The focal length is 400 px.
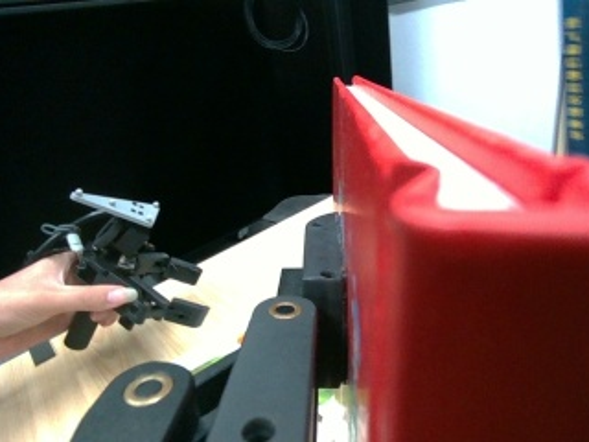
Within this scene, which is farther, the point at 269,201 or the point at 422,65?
the point at 269,201

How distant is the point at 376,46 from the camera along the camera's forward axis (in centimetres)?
152.0

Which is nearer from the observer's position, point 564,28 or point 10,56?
point 564,28

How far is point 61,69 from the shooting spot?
3.881 feet

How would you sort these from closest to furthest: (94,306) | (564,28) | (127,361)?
(564,28) → (94,306) → (127,361)

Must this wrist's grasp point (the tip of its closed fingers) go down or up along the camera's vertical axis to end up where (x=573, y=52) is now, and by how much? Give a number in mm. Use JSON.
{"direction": "up", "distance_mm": 72}

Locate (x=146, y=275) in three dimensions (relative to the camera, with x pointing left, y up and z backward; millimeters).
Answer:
(164, -61, -460)

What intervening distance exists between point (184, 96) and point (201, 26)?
0.244m

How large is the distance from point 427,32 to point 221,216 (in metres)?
1.137

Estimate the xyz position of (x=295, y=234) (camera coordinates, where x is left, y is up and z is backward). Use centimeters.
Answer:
(-0.3, -2.1, -62.1)

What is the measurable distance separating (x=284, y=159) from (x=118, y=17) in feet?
2.823

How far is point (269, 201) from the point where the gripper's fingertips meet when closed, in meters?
1.771

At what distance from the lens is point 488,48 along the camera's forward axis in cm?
141.6

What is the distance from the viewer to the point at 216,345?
427 millimetres

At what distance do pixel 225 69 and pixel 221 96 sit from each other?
101 mm

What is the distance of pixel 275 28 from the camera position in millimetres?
1558

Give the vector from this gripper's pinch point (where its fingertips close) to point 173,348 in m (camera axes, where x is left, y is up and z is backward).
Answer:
(0.146, -0.131, -0.327)

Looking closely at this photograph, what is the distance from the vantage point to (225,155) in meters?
1.632

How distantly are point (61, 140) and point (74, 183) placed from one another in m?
0.133

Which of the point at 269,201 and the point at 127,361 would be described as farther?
the point at 269,201

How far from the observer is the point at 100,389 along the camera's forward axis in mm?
406

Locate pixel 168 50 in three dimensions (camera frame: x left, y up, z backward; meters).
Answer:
(0.415, 0.565, -1.358)

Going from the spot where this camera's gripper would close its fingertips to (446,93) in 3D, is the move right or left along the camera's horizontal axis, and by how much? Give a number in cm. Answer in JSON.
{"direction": "right", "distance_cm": 61.7}

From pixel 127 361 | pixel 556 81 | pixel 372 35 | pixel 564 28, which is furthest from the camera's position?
pixel 372 35

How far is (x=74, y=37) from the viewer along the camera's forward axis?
1178mm

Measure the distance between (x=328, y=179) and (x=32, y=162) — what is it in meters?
1.133

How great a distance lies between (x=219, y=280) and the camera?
54.2 cm
